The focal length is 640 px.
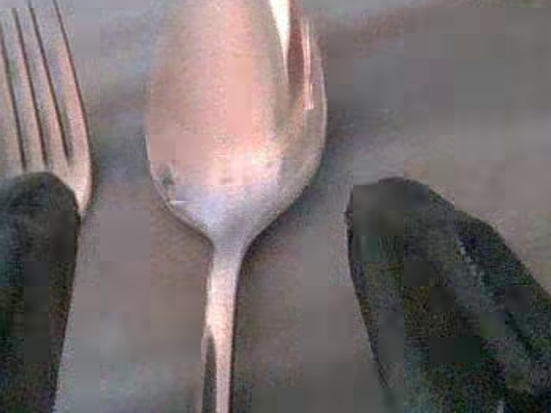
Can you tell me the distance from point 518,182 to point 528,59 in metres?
0.032

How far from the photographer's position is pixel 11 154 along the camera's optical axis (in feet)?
0.534

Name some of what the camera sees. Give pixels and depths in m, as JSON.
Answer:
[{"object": "spoon", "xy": [233, 146], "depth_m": 0.122}]

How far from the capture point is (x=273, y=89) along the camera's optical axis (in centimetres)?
12.1

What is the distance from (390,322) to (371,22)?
0.090 metres

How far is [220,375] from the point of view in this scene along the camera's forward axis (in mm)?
108

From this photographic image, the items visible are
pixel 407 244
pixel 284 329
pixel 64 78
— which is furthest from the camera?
pixel 64 78

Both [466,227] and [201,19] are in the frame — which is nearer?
[466,227]

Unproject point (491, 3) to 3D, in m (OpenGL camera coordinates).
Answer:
(0.048, 0.045, -0.147)

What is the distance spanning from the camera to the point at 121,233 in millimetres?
136

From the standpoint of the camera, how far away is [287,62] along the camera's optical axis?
122 mm

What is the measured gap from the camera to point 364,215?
0.100m

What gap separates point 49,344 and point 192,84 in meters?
0.063

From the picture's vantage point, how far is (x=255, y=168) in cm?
12.1

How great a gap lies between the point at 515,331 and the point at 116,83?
0.430ft

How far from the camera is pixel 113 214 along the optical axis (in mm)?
140

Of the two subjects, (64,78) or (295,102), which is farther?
(64,78)

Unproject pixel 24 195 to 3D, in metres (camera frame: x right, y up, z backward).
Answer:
(-0.036, 0.002, -0.089)
